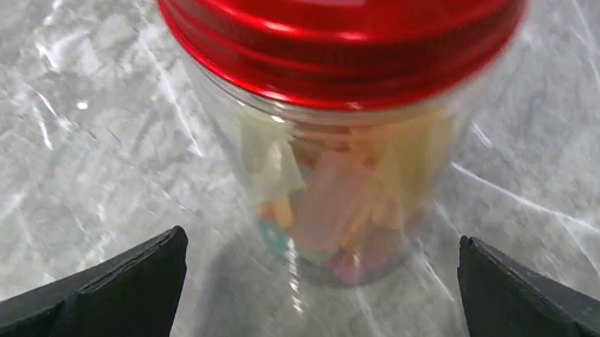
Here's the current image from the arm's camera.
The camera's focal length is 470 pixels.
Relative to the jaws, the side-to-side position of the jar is 6 mm right.
